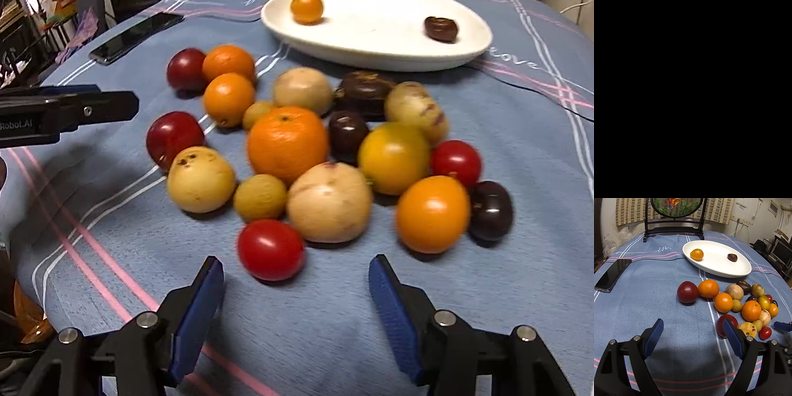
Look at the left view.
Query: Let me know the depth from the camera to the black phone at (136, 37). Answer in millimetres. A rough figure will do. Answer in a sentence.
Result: The estimated depth of the black phone at (136, 37) from the camera is 366 mm.
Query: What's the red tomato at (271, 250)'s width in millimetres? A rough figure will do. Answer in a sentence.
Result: Side to side, the width of the red tomato at (271, 250) is about 29 mm.
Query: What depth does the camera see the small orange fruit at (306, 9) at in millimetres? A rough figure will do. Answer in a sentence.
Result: The small orange fruit at (306, 9) sits 292 mm from the camera.
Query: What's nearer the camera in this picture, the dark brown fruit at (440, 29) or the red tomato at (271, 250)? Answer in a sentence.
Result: Comparing the dark brown fruit at (440, 29) with the red tomato at (271, 250), the nearer to the camera is the red tomato.
